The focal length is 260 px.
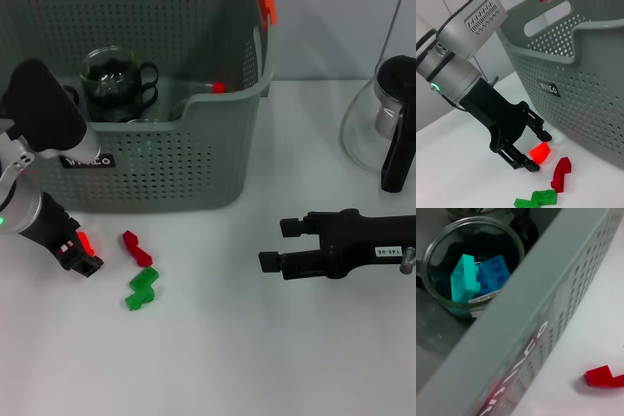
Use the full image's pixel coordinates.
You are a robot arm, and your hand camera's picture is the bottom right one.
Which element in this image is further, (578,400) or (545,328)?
(578,400)

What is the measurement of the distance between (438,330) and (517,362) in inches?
5.46

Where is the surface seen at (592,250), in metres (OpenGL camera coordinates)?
(0.034, 0.029, -0.126)

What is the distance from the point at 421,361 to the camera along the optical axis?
21.5 centimetres

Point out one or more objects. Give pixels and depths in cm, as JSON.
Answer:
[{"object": "red block", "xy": [619, 378], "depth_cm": 18.8}]

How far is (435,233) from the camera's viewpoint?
26.1 centimetres

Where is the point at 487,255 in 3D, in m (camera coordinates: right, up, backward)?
(-0.028, 0.049, -0.225)

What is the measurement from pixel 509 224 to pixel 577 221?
0.16 m

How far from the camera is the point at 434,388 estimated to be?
52 millimetres

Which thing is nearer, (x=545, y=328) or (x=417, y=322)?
(x=545, y=328)

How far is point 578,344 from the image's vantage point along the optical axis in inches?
8.35

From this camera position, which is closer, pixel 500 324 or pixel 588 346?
pixel 500 324

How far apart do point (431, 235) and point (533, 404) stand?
0.18 m

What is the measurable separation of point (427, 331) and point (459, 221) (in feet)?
0.31

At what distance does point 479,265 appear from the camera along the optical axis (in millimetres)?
218

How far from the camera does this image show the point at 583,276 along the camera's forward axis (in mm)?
140

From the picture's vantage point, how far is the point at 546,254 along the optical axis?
61 mm

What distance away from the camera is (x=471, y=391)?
5.1 centimetres
